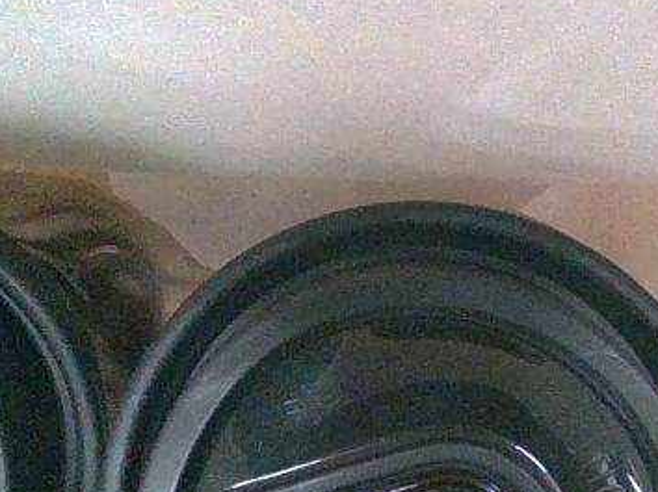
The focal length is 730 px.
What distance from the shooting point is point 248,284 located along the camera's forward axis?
10.2 cm

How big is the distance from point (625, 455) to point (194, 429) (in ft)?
0.190

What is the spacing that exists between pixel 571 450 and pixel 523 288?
0.023m

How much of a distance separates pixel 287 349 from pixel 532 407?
0.034 m

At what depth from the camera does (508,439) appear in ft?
0.313

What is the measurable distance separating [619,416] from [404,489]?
0.031m

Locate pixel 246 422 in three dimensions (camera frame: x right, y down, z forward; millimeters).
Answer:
(-11, 24, 98)

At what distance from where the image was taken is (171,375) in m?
0.103

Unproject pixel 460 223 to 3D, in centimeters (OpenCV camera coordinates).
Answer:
(1.8, -0.3, 9.9)

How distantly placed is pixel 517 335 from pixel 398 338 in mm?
16

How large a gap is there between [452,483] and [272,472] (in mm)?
24

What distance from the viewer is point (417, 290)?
9.7 cm

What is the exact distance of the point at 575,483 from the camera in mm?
94

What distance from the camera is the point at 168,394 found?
0.103m

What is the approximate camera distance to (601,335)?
0.094 m

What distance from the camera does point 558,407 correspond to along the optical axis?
9.5cm

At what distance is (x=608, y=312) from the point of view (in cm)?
10.4

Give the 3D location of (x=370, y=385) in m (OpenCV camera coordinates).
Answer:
(0.006, 0.019, 0.098)
